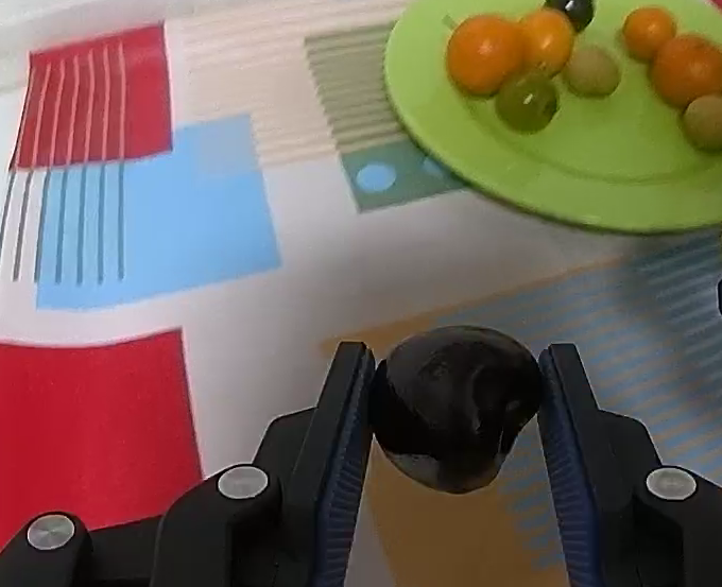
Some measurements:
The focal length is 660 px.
Which lies at a shorter distance from the camera: the surface at (365,12) or the surface at (641,381)? -> surface at (641,381)
So which is further, the surface at (16,431) or the surface at (225,19)? -> surface at (225,19)
Compute the depth of the surface at (265,223) in camera coordinates. Use centimetres. Number only. -> 27.0
Depth reading at the surface at (525,184)? Use centimetres. Number only. -> 25.3
Estimate the camera's range to the surface at (530,243). Use centimetres. Number only. -> 25.5
Please estimate how far the surface at (530,243) lies from the surface at (265,223). Use centimetres. Number only. -> 10.9
Estimate how far the surface at (225,19) lies from the surface at (365,12) in the physical scene. Use centimetres. Number only. -> 8.0
